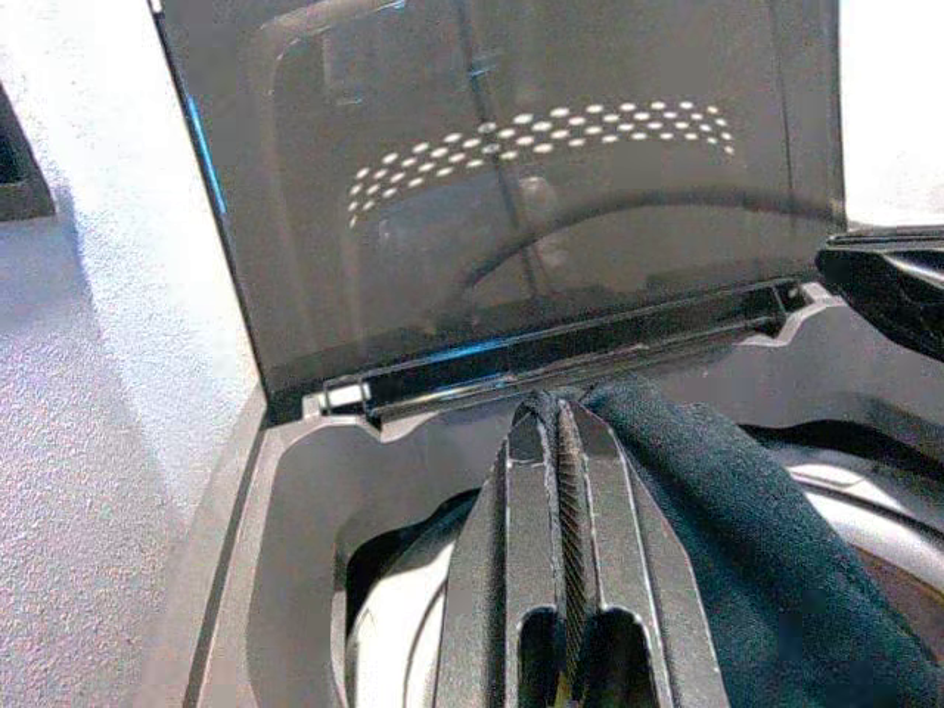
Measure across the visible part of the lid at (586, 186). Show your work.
Physical size ~ 43.1 cm
Opposite edges: (214, 198), (840, 179)
Size in pixels = sqrt((840 - 214)**2 + (198 - 179)**2) = 626 px
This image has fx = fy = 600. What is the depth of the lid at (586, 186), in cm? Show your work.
Distance from the camera = focal length * physical size / size in pixels = 600 * 43.1 / 626 = 41.3 cm
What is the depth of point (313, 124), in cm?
36.0
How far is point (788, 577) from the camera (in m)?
0.098
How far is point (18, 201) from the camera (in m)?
0.400
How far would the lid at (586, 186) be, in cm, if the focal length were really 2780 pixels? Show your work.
Distance from the camera = focal length * physical size / size in pixels = 2780 * 43.1 / 626 = 191.4 cm
